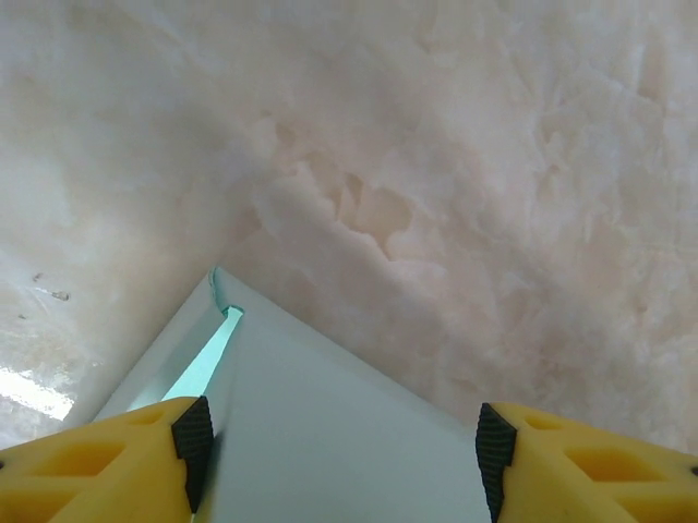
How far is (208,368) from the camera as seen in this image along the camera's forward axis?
161mm

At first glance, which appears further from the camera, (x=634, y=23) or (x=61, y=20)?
(x=634, y=23)

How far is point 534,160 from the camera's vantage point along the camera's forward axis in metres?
0.228

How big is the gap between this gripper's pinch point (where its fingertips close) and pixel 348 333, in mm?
109

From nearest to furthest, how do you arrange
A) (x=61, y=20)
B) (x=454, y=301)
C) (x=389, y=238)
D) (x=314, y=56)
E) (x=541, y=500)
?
1. (x=541, y=500)
2. (x=61, y=20)
3. (x=314, y=56)
4. (x=389, y=238)
5. (x=454, y=301)

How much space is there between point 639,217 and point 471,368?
15.1cm

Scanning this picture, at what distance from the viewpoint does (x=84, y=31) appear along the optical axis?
0.458 ft

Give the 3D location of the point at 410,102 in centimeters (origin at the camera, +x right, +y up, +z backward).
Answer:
(3.1, 7.3, -19.2)

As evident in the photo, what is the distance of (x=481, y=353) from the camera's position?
240mm

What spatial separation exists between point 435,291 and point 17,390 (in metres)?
0.179

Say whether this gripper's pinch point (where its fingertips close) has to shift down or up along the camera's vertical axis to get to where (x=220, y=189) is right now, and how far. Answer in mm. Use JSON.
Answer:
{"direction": "up", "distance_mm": 64}

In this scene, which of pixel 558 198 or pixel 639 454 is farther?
pixel 558 198

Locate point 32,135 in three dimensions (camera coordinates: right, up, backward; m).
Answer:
(-0.102, 0.043, -0.139)

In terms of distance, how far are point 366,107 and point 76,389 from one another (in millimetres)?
161

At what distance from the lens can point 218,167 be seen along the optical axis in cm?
16.5

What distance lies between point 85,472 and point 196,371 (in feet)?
0.298

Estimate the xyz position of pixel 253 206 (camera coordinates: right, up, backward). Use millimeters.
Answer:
(-36, 24, -173)

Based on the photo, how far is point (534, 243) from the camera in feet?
0.785

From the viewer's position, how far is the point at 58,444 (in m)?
0.069

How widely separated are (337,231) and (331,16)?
3.42 inches

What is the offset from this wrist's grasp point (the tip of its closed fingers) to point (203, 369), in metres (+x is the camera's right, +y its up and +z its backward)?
(-0.053, -0.005, -0.068)

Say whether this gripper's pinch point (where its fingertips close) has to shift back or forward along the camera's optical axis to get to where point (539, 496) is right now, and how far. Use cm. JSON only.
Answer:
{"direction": "back", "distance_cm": 2.7}

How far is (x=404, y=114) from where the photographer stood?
0.192 metres

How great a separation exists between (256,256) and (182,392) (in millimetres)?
60

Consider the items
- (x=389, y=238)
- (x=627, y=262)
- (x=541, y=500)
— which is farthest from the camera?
(x=627, y=262)

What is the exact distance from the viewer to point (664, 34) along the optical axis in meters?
0.247

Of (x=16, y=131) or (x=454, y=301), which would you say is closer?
(x=16, y=131)
